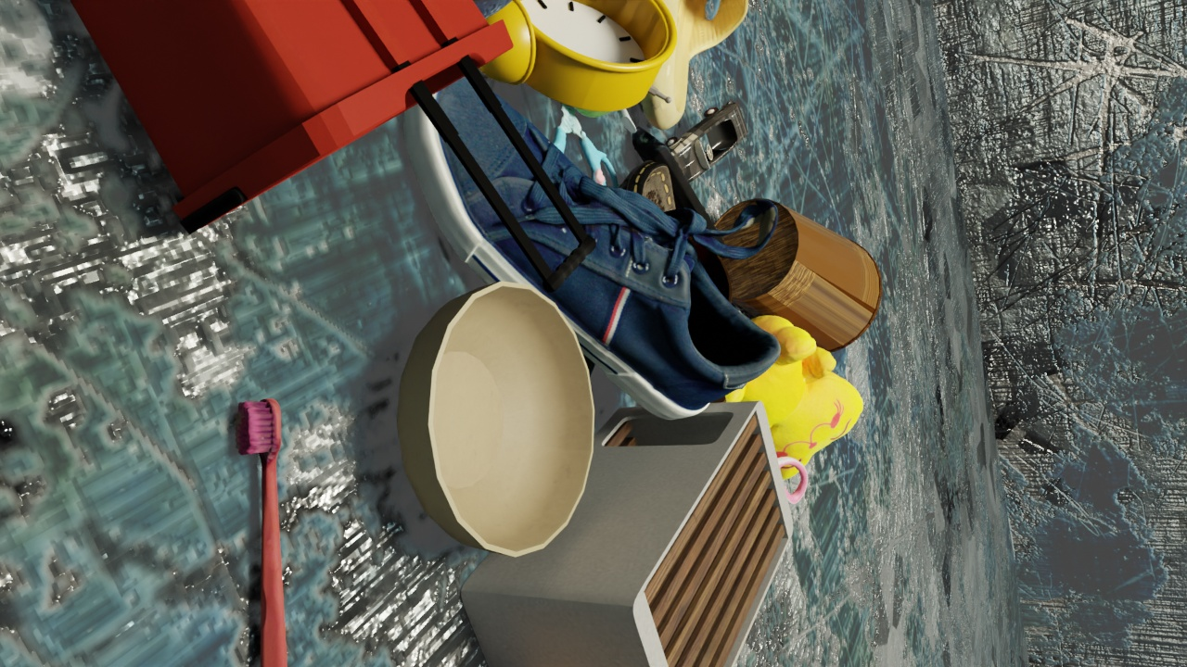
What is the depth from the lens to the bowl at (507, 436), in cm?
48.8
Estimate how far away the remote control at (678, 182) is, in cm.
75.0
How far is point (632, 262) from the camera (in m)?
0.47
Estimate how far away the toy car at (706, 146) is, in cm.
77.8
